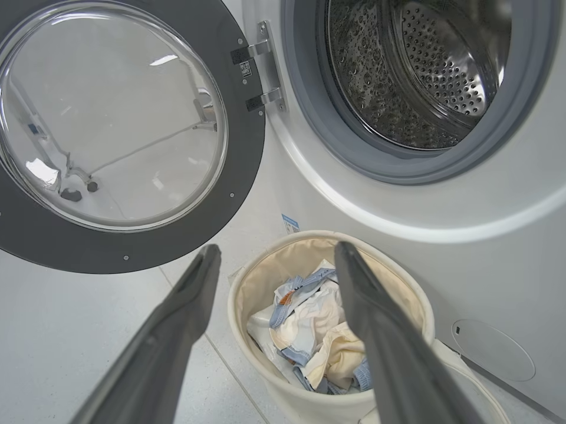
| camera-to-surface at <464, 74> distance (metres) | 0.581 |
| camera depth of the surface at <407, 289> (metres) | 0.408 |
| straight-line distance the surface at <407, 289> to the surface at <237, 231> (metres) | 0.646 |
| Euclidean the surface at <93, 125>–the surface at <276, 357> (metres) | 0.426 |
